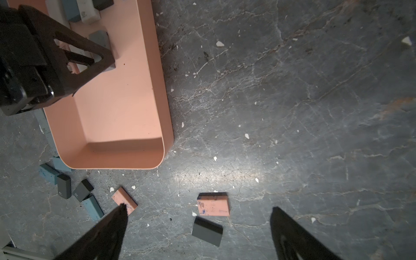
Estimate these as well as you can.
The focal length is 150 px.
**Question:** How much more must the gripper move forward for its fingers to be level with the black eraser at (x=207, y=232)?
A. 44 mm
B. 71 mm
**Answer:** B

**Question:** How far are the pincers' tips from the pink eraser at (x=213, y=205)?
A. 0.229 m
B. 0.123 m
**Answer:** B

